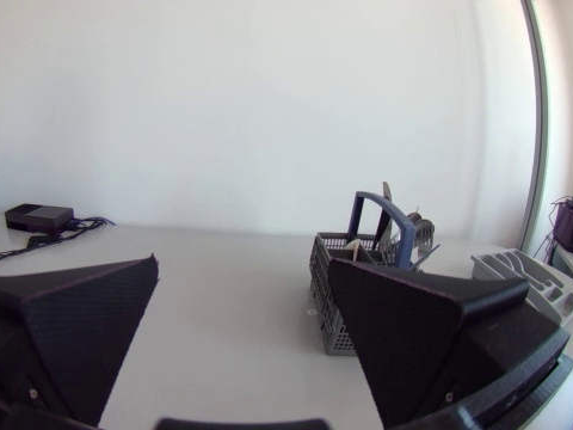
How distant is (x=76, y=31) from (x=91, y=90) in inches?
9.42

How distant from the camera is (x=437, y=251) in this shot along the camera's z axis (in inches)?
31.16

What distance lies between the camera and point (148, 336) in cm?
34.1

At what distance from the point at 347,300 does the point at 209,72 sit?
74.4 centimetres

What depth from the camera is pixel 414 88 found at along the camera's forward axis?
30.48 inches

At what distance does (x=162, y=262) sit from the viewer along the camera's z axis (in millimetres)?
567

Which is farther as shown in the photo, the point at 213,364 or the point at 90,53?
the point at 90,53

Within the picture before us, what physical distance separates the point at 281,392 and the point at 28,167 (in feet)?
3.377

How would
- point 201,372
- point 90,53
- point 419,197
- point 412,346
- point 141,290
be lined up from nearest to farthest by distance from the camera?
1. point 412,346
2. point 141,290
3. point 201,372
4. point 90,53
5. point 419,197

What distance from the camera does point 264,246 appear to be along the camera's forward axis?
2.395 feet

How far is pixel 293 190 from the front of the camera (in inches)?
31.50

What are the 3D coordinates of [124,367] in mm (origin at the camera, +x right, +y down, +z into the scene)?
(-202, 210, 271)

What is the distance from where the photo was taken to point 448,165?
87.7 centimetres

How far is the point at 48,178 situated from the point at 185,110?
0.551 m

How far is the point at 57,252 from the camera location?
489 millimetres

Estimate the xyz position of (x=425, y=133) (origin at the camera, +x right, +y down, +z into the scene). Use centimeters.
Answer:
(49.4, -26.8, 82.5)

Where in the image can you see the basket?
[322,280]

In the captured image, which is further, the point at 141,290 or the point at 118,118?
the point at 118,118
